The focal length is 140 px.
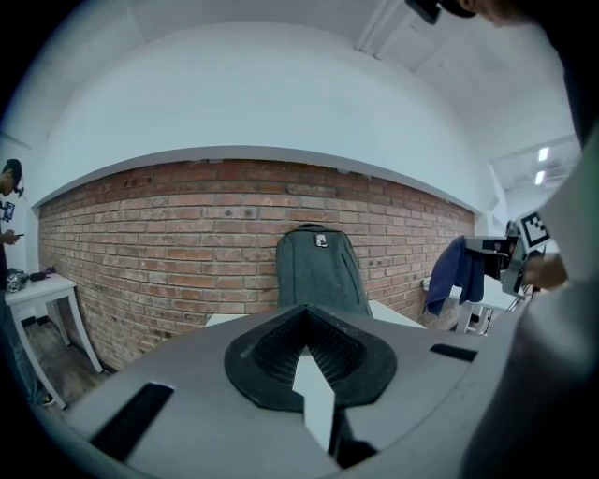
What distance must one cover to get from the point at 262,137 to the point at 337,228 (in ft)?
1.620

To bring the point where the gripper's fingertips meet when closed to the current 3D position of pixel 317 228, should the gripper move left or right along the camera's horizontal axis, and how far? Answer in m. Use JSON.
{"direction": "right", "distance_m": 0.060}

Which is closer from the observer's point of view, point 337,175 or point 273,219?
point 273,219

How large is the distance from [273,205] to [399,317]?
2.391 ft

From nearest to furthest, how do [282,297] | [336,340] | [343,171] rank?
[336,340], [282,297], [343,171]

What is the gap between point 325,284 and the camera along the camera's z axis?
0.377 meters

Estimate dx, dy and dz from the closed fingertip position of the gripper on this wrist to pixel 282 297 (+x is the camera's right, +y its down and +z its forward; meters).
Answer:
(-0.060, 0.111, 0.255)

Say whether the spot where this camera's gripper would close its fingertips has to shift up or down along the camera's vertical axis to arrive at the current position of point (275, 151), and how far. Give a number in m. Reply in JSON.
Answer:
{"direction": "up", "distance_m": 0.383}

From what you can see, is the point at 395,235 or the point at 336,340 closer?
the point at 336,340

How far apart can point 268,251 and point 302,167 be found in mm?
413

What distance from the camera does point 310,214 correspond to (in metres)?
0.623

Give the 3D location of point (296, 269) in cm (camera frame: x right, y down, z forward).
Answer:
(-1.4, 9.4, 40.9)

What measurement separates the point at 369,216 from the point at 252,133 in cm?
65.4

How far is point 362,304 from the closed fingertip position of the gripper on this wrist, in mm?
346

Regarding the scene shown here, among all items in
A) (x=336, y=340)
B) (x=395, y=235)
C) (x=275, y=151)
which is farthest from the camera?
(x=395, y=235)

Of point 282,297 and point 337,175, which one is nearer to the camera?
point 282,297

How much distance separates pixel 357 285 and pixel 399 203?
64.9 centimetres

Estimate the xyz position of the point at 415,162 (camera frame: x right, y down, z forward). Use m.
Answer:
(0.633, -0.422, 0.598)

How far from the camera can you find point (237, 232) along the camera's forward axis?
55.4 centimetres

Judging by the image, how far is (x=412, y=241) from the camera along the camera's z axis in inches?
29.95

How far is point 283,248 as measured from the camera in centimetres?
47.8

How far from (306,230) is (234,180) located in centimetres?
38.3

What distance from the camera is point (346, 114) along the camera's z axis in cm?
50.1

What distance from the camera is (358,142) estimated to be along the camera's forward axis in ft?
1.697

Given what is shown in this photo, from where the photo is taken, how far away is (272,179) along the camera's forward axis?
589 millimetres

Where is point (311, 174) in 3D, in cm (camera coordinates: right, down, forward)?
(4.8, -30.0, 62.6)

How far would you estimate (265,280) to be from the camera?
573mm
